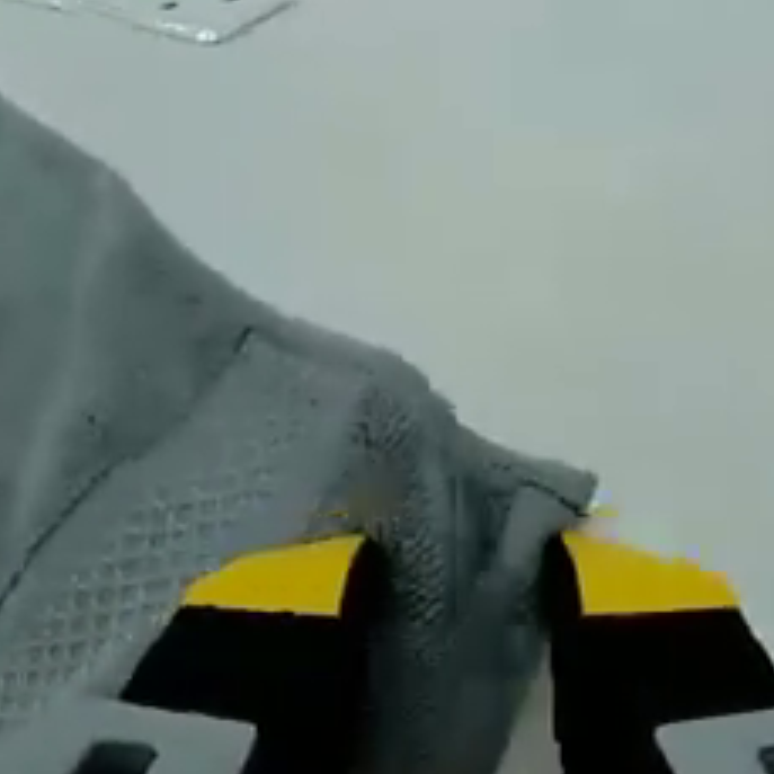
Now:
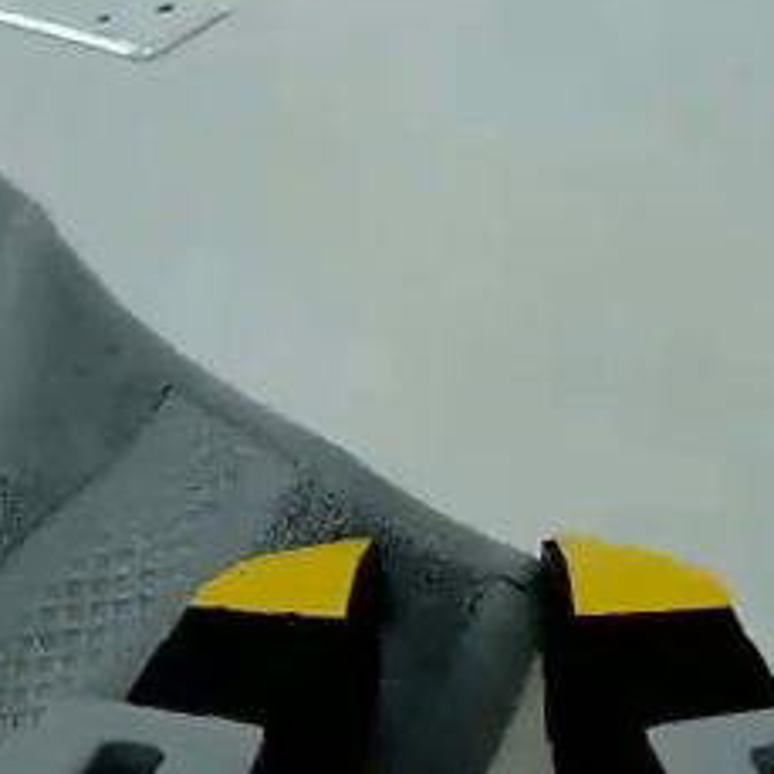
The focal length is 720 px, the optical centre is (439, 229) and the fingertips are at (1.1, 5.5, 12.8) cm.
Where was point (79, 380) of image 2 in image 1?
[162, 328]
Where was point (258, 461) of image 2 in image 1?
[343, 390]
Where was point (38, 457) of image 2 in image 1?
[122, 399]
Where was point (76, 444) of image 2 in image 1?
[161, 385]
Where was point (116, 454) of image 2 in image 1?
[200, 393]
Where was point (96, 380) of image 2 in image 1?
[178, 328]
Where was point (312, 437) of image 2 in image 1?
[399, 363]
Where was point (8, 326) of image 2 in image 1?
[97, 277]
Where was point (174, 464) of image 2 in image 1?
[258, 400]
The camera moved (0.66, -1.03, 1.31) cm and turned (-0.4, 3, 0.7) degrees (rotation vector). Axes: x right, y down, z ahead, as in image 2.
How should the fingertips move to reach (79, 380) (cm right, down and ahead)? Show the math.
Match in image 1: (162, 328)
Lens distortion: too large to triangulate
Depth ~ 15.0 cm
Right of the camera ~ -8.4 cm
Down from the camera ~ 3.5 cm
From the fingertips = (right, down, depth) - fingertips = (-8.4, 3.5, 15.0) - (1.1, 5.5, 12.8) = (-9.5, -2.0, 2.2) cm
Would the fingertips close on that exact spot? no
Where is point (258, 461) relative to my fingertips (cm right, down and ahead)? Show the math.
Match in image 1: (343, 390)
Lens distortion: too large to triangulate
Depth ~ 13.6 cm
Right of the camera ~ -3.6 cm
Down from the camera ~ 4.7 cm
From the fingertips = (right, down, depth) - fingertips = (-3.6, 4.7, 13.6) - (1.1, 5.5, 12.8) = (-4.7, -0.8, 0.8) cm
Would the fingertips close on that exact spot? maybe
